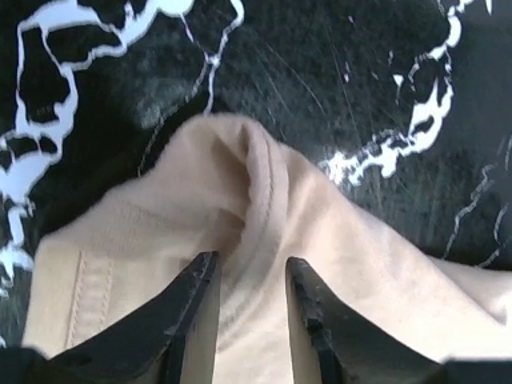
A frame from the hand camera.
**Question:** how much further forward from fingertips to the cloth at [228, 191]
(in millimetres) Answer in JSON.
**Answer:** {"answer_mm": 24}

